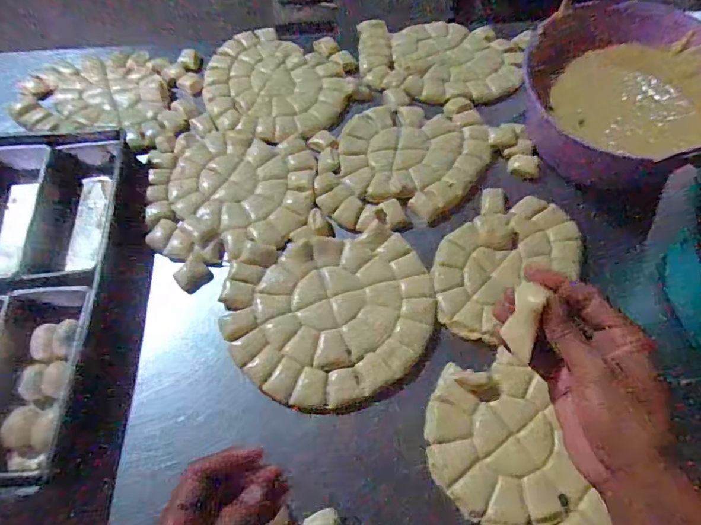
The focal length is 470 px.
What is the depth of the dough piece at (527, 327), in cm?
33.5
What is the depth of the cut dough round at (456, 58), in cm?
75.9
